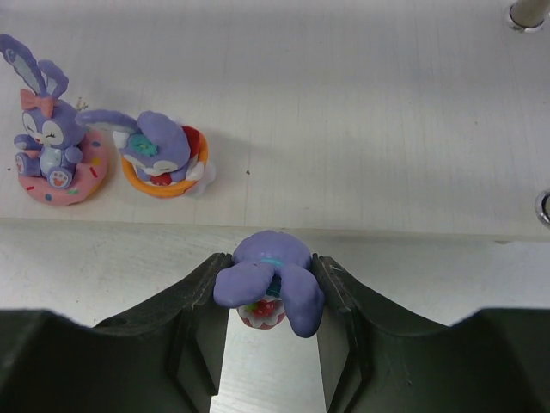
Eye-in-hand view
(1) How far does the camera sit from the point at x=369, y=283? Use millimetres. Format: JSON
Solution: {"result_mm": 279}
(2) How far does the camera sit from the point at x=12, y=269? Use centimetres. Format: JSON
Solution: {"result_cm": 29.4}
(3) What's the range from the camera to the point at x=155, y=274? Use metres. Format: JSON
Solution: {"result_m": 0.288}
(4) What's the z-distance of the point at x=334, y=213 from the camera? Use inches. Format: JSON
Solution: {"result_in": 9.1}
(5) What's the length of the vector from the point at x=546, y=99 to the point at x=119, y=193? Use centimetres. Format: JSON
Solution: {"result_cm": 32.1}
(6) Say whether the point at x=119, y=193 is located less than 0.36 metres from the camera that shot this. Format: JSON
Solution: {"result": true}
